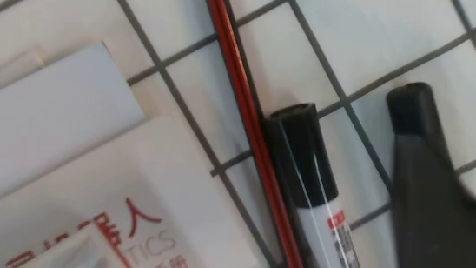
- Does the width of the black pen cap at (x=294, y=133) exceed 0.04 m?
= No.
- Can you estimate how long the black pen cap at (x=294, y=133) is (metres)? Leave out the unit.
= 0.03
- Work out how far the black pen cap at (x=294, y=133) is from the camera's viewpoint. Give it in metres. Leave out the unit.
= 0.16
